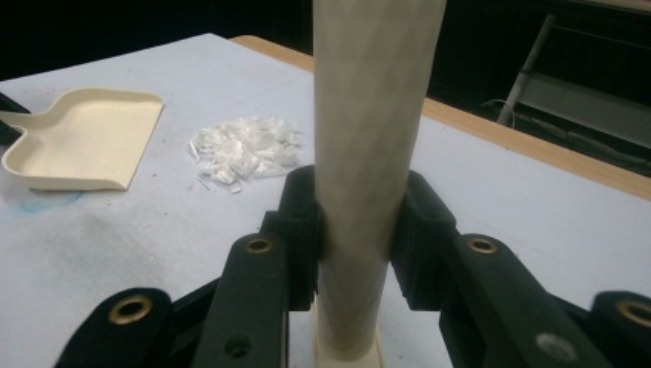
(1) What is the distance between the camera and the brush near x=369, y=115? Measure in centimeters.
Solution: It's roughly 7 centimeters from the lens.
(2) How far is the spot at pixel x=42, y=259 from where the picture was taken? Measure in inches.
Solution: 10 inches.
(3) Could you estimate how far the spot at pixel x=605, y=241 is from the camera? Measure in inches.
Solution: 12 inches from the camera.
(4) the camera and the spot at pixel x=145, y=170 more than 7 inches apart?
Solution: yes
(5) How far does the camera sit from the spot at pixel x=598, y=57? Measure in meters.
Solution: It's 1.27 meters away.
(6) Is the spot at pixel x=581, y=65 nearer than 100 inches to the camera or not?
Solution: yes
